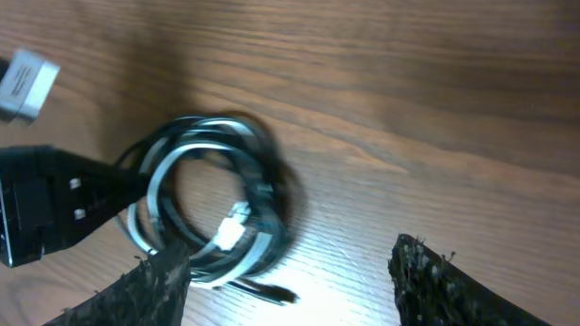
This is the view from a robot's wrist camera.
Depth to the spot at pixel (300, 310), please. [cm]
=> 23.2
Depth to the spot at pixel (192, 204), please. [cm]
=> 26.5
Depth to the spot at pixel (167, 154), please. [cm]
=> 26.2
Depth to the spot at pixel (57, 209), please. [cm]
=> 18.7
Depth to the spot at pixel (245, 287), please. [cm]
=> 24.7
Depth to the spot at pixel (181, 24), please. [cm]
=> 27.4
